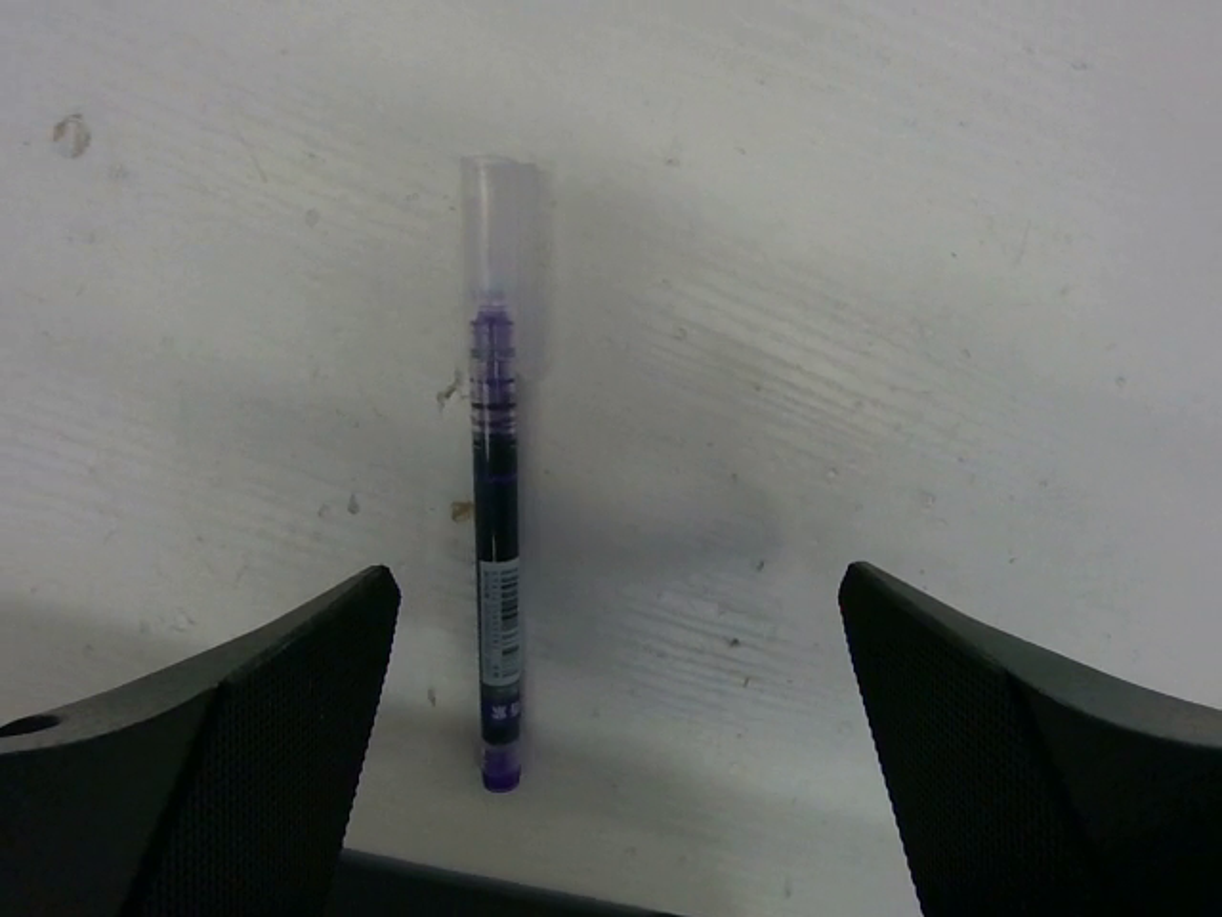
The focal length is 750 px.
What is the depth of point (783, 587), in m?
0.177
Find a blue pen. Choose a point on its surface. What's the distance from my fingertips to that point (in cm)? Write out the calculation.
Where the fingertips would meet: at (619, 560), depth ~ 14.9 cm
Blue pen: at (499, 186), depth ~ 15.3 cm
Ahead = object depth - fingertip depth = 15.3 - 14.9 = 0.4 cm
Right of the fingertips ~ -2.5 cm
Down from the fingertips ~ -7.6 cm
Distance = sqrt(ahead**2 + right**2 + down**2) = sqrt(0.4**2 + (-2.5)**2 + (-7.6)**2) = 8.0 cm
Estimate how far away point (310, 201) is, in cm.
15.2
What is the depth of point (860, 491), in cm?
17.3
